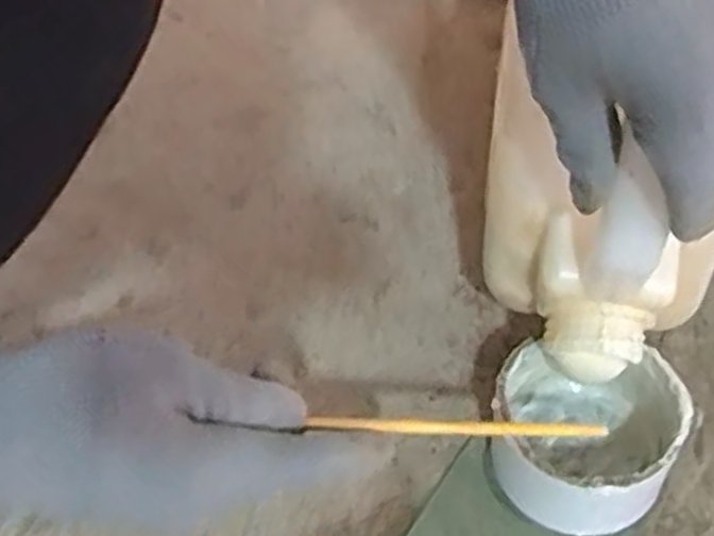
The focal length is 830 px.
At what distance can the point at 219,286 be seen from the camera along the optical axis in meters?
0.474

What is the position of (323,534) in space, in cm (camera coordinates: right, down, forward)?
(-1.4, 12.0, 38.5)

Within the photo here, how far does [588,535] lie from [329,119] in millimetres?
319

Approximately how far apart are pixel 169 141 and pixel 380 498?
0.292 metres

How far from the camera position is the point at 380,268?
1.589 ft

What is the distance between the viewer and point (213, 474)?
11.06 inches

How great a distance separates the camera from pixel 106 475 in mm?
276

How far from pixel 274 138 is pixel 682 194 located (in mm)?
345

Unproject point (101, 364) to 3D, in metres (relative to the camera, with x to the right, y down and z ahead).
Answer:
(-0.082, 0.031, 0.283)

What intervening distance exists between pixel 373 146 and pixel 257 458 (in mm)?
298

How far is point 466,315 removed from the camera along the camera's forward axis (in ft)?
1.503

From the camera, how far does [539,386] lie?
0.414 meters

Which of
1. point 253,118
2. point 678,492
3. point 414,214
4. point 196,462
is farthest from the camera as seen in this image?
point 253,118

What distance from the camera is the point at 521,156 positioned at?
0.340 m

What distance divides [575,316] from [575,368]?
1.42 inches

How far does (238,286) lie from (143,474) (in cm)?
20.3

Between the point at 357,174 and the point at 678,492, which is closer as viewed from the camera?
the point at 678,492

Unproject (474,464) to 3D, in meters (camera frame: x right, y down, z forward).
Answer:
(0.056, 0.093, 0.394)

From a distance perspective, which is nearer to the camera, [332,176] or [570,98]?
[570,98]

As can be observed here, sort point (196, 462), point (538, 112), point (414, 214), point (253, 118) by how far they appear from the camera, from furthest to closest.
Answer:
1. point (253, 118)
2. point (414, 214)
3. point (538, 112)
4. point (196, 462)

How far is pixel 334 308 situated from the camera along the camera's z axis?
1.527 feet

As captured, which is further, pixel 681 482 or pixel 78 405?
pixel 681 482

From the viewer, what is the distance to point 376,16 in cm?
64.2
